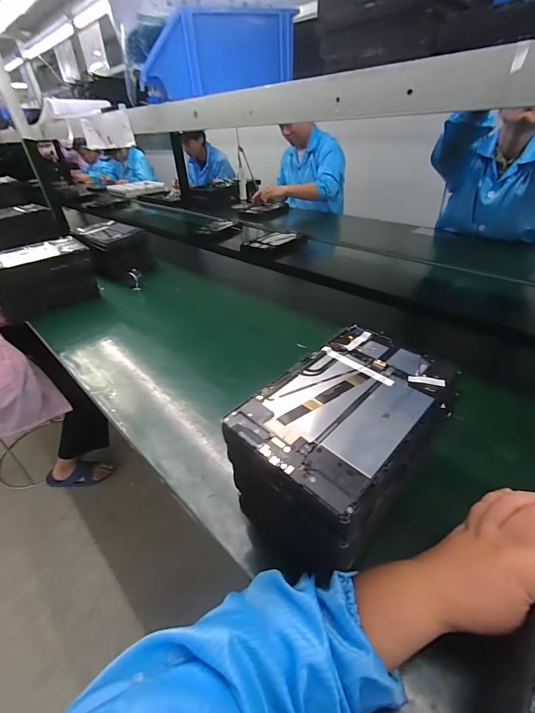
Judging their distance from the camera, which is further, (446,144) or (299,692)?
(446,144)

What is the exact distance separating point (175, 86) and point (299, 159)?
1388mm

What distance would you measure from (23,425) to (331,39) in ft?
4.34

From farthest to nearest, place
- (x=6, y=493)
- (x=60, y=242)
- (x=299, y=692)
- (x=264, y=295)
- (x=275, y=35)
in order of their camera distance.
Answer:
(x=264, y=295) → (x=6, y=493) → (x=60, y=242) → (x=275, y=35) → (x=299, y=692)

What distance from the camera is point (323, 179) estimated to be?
173.3 cm

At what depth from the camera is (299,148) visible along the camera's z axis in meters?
1.89

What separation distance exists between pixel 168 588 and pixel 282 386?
107.1 centimetres

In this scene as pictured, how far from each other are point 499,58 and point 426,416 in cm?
35.3

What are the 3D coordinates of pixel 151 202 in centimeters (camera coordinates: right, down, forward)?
(-83.7, -110.6, 235.2)

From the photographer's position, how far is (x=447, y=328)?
1.13 meters

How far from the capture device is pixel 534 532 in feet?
0.85

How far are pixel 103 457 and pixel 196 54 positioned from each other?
1320 millimetres

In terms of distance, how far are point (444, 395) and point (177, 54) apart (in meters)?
0.83

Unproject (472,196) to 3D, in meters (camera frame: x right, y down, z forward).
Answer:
(0.744, -0.579, 1.187)

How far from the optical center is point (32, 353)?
1.12 meters

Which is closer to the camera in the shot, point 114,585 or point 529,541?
point 529,541

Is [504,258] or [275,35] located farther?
[504,258]

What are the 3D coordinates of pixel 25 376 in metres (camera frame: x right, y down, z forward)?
(-0.797, 0.067, 1.076)

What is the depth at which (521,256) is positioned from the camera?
3.911 ft

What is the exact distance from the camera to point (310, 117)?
0.48 m

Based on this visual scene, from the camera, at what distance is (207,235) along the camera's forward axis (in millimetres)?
1571

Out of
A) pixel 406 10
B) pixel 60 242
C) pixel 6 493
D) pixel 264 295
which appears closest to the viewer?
pixel 406 10

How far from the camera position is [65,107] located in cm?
115.2
